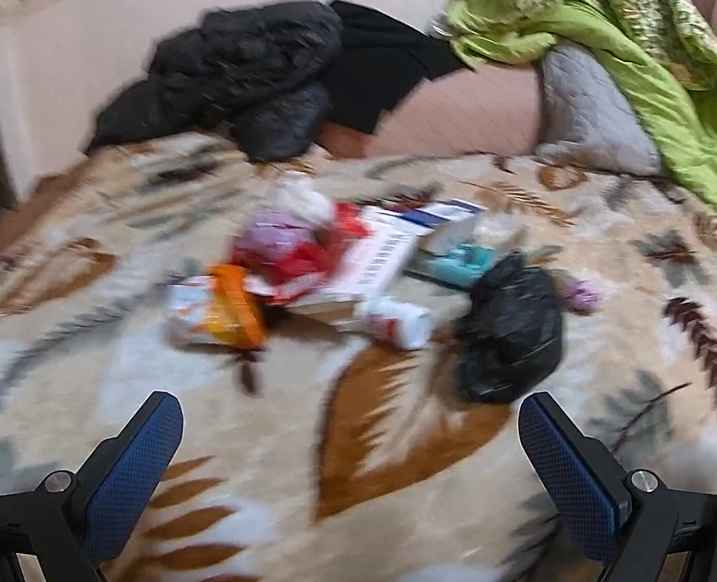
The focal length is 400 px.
[request] what depth is the spot at 222,538 at
A rough figure will do. Spell it out.
[reply] Sixteen centimetres.
[request] Which lies at the greater depth: the spot at 578,43 or the spot at 403,427?
[reply] The spot at 578,43.
[request] What is the depth value of the black bag at 509,335? A rough figure will do. Spell it out.
[reply] Twenty-one centimetres.
[request] Which would the camera see as farther away: the spot at 61,52 or the spot at 635,83?
[reply] The spot at 61,52.
